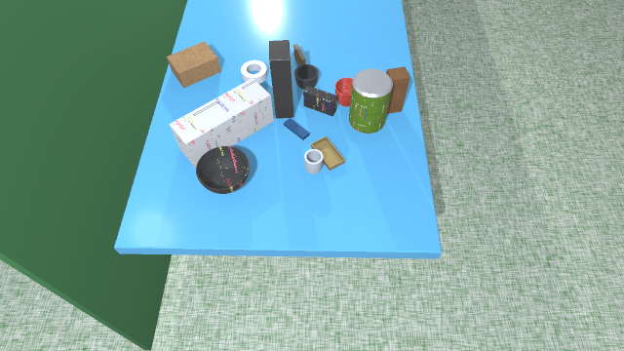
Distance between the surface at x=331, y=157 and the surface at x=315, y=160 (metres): 0.03
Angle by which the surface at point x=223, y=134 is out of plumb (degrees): 0
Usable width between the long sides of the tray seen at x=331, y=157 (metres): 0.03
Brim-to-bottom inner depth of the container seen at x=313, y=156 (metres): 0.03
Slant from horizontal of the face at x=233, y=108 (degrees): 1
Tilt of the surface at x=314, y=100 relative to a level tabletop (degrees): 89
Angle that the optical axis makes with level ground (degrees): 57
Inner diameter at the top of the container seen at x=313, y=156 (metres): 0.03
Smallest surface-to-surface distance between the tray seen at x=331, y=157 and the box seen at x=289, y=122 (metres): 0.02
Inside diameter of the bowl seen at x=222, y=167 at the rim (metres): 0.09
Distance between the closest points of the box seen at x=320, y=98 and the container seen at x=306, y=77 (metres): 0.03
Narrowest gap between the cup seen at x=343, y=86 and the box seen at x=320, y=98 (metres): 0.01
